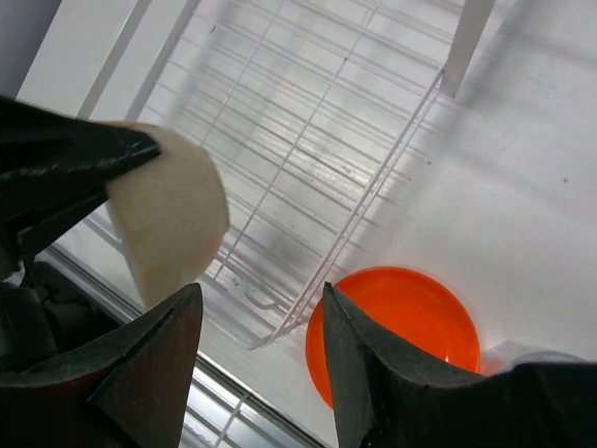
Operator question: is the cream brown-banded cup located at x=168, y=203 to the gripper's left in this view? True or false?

True

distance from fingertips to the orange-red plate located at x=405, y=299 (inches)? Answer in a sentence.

The fingertips are 10.1 inches from the orange-red plate located at x=405, y=299.

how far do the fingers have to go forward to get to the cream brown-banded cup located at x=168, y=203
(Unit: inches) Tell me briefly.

The cream brown-banded cup located at x=168, y=203: 2.7 inches.

